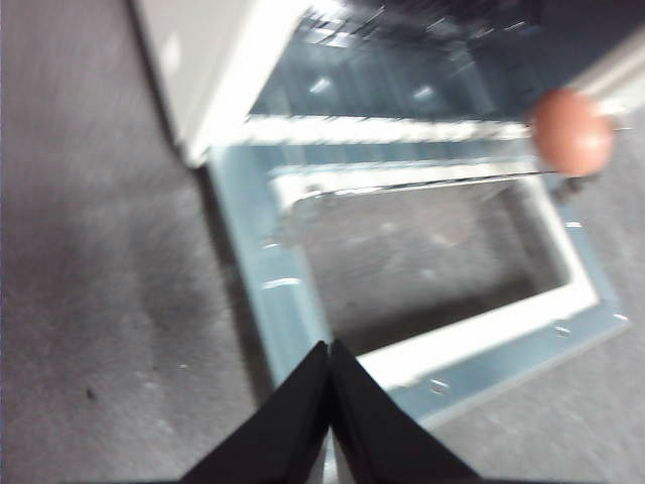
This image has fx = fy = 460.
Operator: Tell me how much more distant the point at (590, 422) is than the point at (155, 135). Report lengths in cm.
Robot: 8.9 centimetres
Operator: I'd like to know the distance between the point at (180, 34) and the point at (145, 393). Report lengths in cm.
Robot: 16.7 centimetres
Operator: So how far away from us is the point at (233, 363) in this picture (cm)?
Robot: 23.7 centimetres
Operator: Estimate depth: the point at (53, 88). Report lengths in cm.
Robot: 24.7 centimetres
Operator: Find the distance between the point at (145, 393) and the camera. Report lengths in cm.
Robot: 21.2 centimetres
